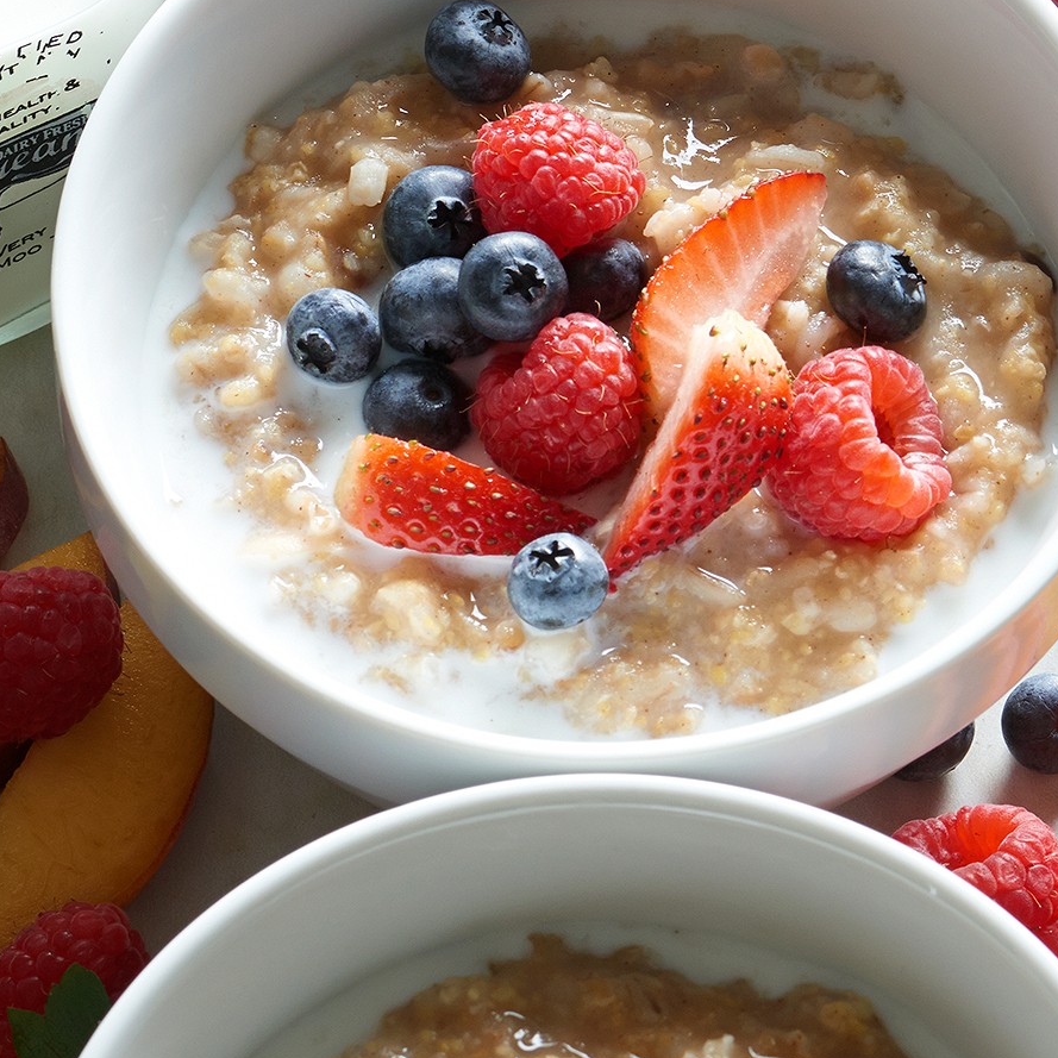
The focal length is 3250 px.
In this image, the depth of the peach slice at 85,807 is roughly 18.7 in.
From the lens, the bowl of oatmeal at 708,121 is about 19.1 in away.
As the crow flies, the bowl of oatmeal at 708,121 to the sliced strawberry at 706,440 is 2.7 in.
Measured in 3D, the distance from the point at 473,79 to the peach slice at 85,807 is 4.7 in.
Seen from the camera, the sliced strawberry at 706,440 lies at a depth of 17.0 in.
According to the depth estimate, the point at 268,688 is 16.8 in from the camera.
